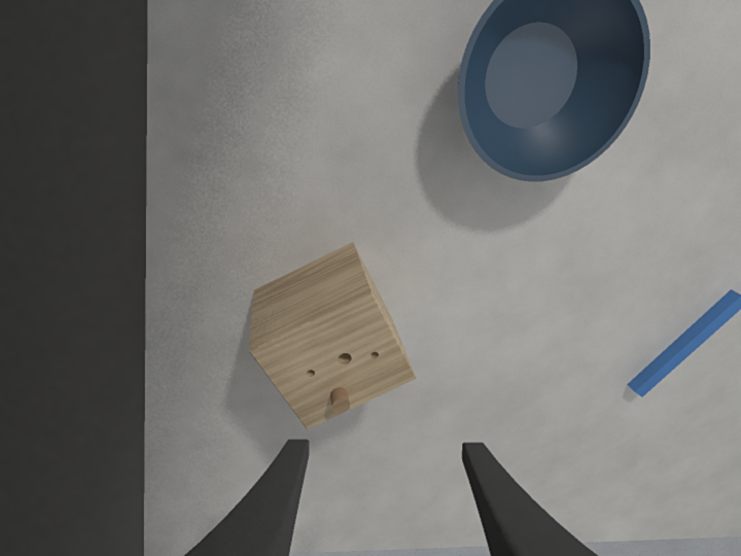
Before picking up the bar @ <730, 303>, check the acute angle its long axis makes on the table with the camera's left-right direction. Around 52 deg
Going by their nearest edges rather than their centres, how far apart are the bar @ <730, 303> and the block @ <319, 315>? Around 19.5 centimeters
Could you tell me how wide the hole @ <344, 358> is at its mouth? Around 0.7 centimeters
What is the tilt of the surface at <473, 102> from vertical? Around 44 deg
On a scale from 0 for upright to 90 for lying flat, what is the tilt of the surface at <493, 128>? Around 48 deg
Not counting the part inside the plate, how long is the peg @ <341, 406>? Around 0.8 centimeters
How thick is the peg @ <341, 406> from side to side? Around 0.9 centimeters
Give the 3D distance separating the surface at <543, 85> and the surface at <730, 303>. Around 21.3 centimeters
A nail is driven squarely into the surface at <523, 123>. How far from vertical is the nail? Around 2 deg
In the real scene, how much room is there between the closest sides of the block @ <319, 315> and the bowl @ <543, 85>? Around 7.5 centimeters
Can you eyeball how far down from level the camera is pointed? Around 61 deg
